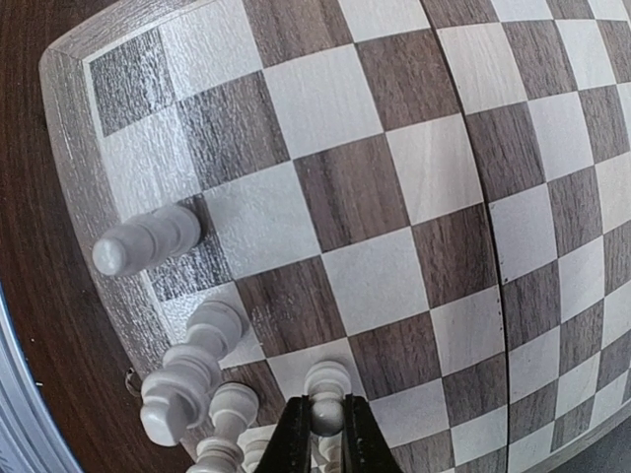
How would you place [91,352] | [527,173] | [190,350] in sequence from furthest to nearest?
[91,352], [527,173], [190,350]

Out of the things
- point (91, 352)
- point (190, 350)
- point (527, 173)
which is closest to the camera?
point (190, 350)

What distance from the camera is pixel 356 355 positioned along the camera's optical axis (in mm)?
112

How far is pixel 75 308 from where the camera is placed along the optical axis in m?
0.131

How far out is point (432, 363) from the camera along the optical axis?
4.47 inches

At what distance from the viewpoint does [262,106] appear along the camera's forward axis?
96 mm

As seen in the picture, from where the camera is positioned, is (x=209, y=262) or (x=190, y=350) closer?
(x=190, y=350)

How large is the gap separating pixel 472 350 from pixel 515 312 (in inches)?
0.86

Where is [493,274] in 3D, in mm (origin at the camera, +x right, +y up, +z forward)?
(61, -14, 108)

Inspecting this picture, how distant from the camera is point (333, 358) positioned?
112mm

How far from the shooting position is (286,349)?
0.364 ft

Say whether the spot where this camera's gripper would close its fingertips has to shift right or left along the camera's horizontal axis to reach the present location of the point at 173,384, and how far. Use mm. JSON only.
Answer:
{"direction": "left", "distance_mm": 34}

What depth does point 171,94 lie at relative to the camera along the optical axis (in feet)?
0.310

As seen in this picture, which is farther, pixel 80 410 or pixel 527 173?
pixel 80 410

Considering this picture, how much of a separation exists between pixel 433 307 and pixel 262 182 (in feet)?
0.231

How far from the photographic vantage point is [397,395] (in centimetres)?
11.6

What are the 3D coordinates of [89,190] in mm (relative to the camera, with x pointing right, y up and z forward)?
(-82, 15, 99)

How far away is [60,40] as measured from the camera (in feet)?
0.287

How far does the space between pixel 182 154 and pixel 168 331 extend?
62 mm

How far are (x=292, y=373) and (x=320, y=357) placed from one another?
0.041ft

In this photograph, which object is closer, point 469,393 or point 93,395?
point 469,393

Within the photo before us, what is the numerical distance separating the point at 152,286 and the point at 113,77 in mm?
75

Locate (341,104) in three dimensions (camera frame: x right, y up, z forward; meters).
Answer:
(0.006, 0.039, 0.097)

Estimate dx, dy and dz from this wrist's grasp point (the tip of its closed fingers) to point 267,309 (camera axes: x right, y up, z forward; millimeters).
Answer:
(-19, 29, 16)

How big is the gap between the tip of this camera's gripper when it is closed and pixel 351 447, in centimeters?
2.5

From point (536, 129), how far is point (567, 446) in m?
0.177

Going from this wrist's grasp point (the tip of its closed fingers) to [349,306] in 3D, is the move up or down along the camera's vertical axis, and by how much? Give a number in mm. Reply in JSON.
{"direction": "up", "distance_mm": 31}
